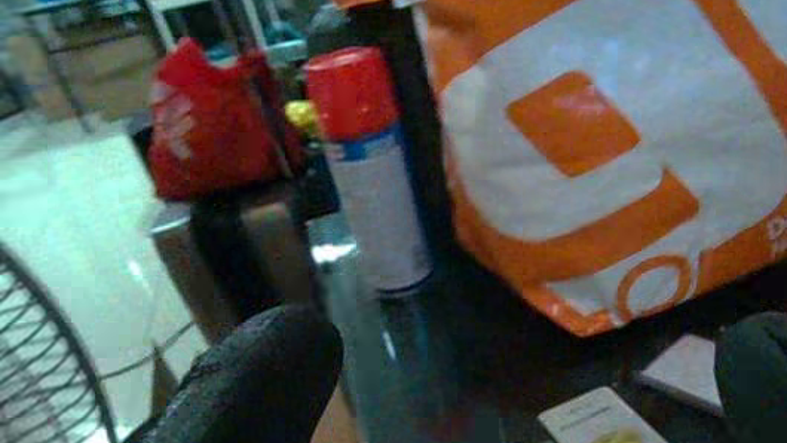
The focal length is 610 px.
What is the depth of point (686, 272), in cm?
40.3
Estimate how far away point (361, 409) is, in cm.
42.3
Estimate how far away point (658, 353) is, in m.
0.409
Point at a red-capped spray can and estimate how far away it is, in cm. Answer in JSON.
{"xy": [351, 94], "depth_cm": 41.7}
